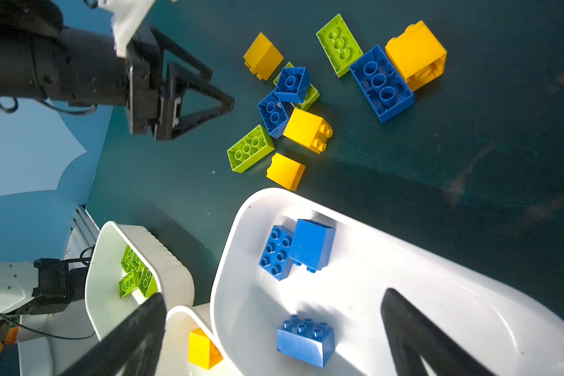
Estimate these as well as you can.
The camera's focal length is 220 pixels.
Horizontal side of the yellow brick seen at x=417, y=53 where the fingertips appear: left
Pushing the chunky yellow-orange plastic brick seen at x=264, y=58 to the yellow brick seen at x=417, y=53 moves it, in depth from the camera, closer
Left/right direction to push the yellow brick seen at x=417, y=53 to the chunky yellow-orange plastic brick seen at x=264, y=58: left.
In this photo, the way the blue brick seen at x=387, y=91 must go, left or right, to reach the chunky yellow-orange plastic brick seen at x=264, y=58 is left.
